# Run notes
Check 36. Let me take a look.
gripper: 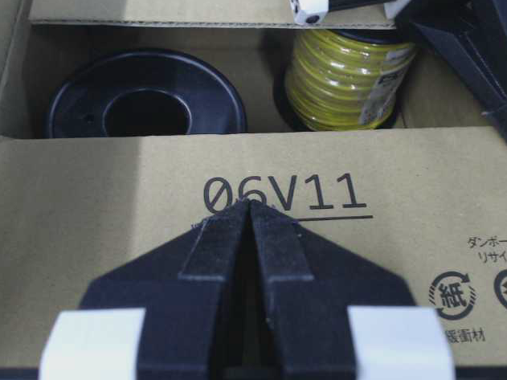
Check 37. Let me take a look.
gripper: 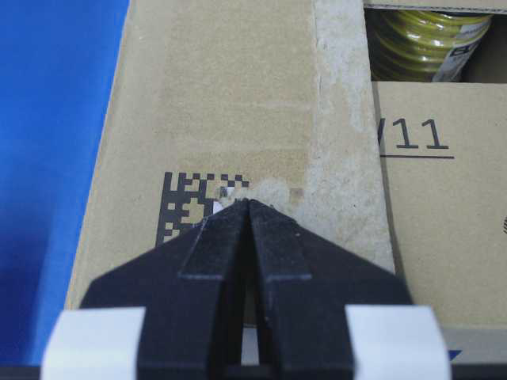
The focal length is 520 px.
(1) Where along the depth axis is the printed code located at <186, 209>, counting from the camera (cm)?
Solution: approx. 17.4 cm
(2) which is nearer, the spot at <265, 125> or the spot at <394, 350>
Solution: the spot at <394, 350>
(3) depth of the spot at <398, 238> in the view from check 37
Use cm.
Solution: approx. 17.7 cm
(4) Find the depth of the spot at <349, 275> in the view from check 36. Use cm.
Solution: approx. 9.7 cm
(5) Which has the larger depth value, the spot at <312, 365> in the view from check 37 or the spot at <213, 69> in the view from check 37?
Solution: the spot at <213, 69> in the view from check 37
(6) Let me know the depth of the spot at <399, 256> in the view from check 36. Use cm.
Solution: approx. 16.8 cm
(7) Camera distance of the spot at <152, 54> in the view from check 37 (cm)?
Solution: approx. 21.0 cm
